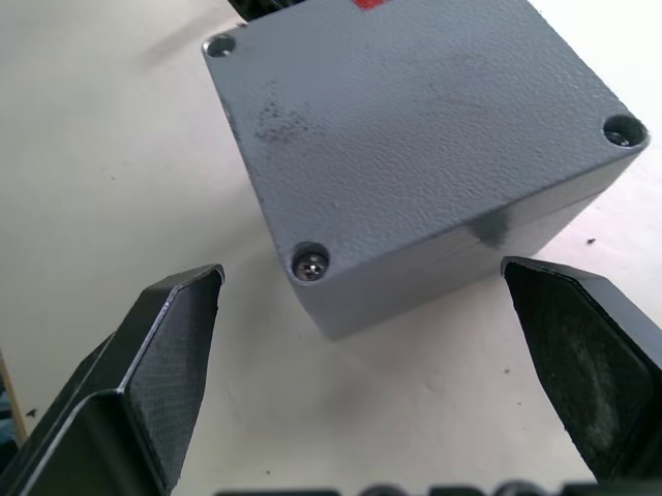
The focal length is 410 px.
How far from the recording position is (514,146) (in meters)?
0.08

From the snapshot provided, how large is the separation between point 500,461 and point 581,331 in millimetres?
53

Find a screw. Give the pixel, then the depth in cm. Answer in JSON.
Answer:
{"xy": [311, 265], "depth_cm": 7.7}

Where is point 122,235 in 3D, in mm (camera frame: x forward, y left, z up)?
(151, 79, 5)

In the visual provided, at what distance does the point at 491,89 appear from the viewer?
0.283 feet

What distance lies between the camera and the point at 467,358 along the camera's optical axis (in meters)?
0.12

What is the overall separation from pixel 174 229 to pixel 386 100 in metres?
0.10

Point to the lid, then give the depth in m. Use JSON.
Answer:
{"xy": [414, 115], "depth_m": 0.086}

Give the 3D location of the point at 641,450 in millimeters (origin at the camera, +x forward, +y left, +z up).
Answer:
(61, -47, -31)

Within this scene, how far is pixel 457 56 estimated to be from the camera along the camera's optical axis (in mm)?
91

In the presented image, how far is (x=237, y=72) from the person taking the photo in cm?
9.9

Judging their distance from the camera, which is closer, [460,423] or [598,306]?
[598,306]

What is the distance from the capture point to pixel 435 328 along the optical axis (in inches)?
4.77

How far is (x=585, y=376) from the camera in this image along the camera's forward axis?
0.234ft

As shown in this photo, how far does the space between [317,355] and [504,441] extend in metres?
0.06

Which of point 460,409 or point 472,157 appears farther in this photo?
point 460,409

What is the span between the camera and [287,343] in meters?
0.12

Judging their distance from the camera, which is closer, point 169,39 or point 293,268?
point 293,268

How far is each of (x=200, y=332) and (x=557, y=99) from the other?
8.9cm
